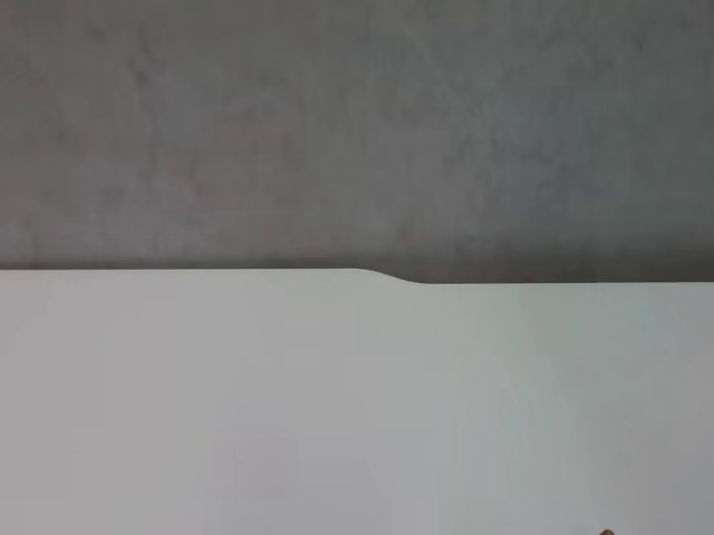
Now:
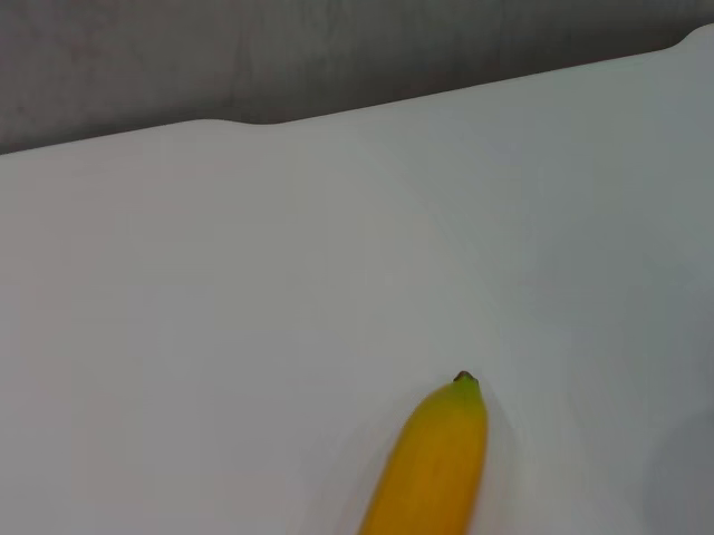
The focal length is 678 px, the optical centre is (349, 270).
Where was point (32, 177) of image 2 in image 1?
[214, 292]
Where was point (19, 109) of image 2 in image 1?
[214, 235]
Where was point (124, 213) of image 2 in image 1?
[290, 335]
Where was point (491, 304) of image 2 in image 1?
[617, 477]
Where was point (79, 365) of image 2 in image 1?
[253, 458]
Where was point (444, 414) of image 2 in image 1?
out of view
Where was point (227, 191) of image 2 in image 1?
[377, 331]
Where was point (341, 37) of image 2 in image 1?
[487, 221]
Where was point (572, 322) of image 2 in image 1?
[692, 507]
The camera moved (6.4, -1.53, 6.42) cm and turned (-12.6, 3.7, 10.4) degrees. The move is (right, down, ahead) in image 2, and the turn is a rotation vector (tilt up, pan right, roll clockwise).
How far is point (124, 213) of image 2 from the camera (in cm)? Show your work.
In image 1: (290, 335)
Lens distortion: small
Corrected for the turn = (290, 335) rotated by (12.6, -3.7, -10.4) degrees = (245, 200)
Shift in x = 245 − 124 = 121 px
Pixels from centre = 245 − 349 = -104 px
Depth = (focal length × move right − pixels from centre × move ahead) / shift = (678 × 6.4 − (-104) × 6.42) / 121 = (4339.2 − (-667.68)) / 121 = 5006.88 / 121 = 41.4 cm
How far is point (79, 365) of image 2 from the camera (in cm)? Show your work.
In image 1: (253, 458)
Lens distortion: small
Corrected for the turn = (253, 458) rotated by (12.6, -3.7, -10.4) degrees = (234, 324)
Shift in x = 234 − 79 = 155 px
Pixels from centre = 234 − 349 = -115 px
Depth = (focal length × move right − pixels from centre × move ahead) / shift = (678 × 6.4 − (-115) × 6.42) / 155 = (4339.2 − (-738.3)) / 155 = 5077.5 / 155 = 32.8 cm
